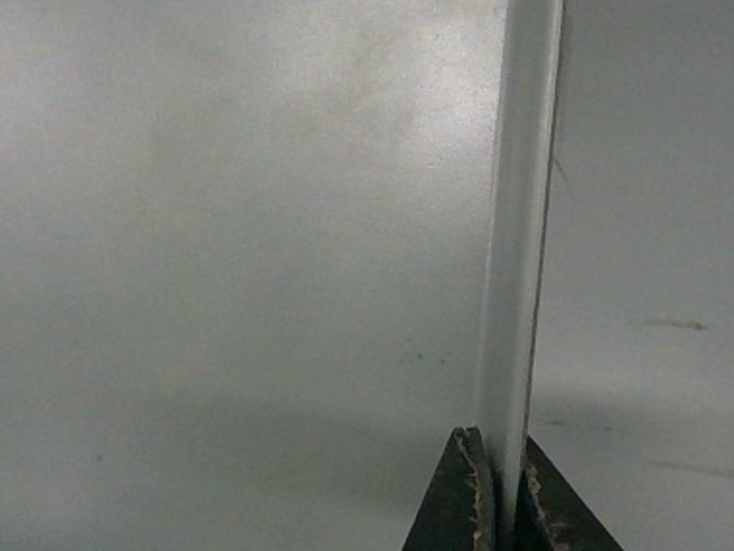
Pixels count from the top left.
measured depth of the point at (474,313) (cm) ... 11.4
the point at (135,295) ↔ the point at (157,303) distance (cm) ... 0.4
the point at (220,492) range from camera (cm) ... 12.3
distance between the point at (401,274) and the point at (99,532) (cm) ... 6.7
the point at (578,515) ↔ the point at (220,492) distance (cm) ... 6.4
